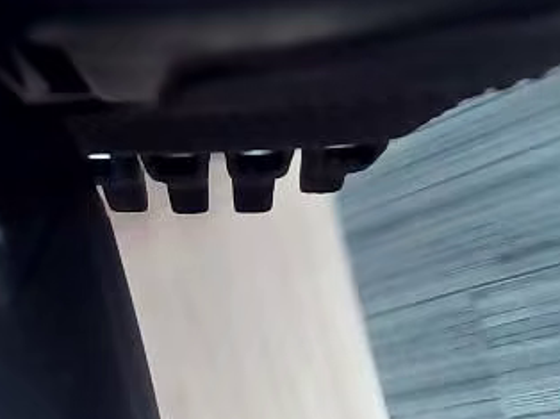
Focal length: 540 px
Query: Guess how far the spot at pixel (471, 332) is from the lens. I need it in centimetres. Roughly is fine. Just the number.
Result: 59
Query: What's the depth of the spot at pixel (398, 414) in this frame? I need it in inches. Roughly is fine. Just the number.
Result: 24
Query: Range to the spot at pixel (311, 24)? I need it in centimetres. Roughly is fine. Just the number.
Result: 5
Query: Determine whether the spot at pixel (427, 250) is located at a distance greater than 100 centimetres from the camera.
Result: no
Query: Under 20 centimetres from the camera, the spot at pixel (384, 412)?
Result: no
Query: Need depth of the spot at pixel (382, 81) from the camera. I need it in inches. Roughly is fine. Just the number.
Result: 2
